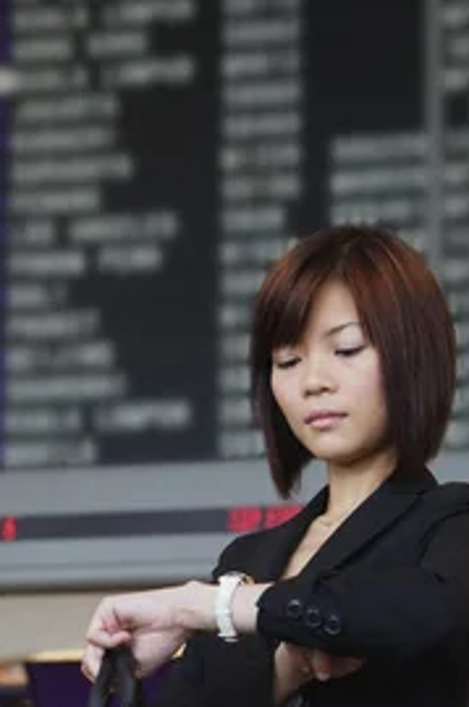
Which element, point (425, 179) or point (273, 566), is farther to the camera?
point (425, 179)

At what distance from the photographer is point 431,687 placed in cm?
184

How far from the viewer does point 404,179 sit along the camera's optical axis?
4287 millimetres

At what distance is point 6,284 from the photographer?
4.47 meters

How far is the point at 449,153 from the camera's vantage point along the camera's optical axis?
14.0 ft

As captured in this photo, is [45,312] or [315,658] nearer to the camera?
[315,658]

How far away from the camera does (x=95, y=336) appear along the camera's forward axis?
14.4 ft

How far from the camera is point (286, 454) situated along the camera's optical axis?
6.75 feet

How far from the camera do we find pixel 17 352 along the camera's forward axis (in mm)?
4424

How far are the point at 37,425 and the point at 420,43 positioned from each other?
1.02 metres

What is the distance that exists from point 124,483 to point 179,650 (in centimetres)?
235

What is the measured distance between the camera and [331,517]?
2012 millimetres

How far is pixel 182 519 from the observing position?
4.26 m

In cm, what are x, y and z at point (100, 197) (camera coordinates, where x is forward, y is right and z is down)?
(446, -26, -30)

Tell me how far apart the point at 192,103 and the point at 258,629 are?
276 cm

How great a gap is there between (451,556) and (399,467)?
14cm

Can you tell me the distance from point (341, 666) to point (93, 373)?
2.62 meters

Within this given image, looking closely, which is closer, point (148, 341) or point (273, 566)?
point (273, 566)

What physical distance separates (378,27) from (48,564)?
119 centimetres

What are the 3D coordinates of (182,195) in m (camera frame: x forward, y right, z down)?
(4.42, -0.10, -0.30)

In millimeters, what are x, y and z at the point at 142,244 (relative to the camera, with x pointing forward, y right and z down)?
(4411, -175, -207)
